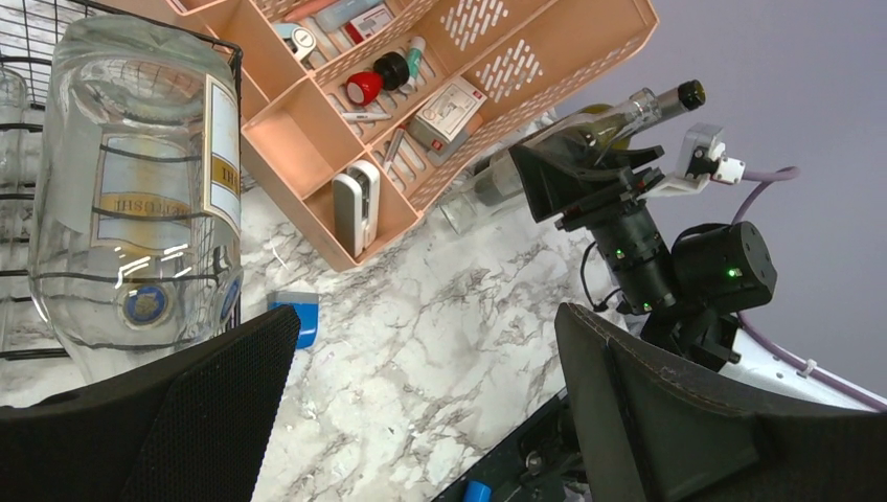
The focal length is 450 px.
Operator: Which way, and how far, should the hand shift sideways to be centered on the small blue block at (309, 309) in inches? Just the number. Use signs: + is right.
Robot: -4.8
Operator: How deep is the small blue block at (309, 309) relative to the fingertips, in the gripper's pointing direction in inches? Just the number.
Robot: 6.1
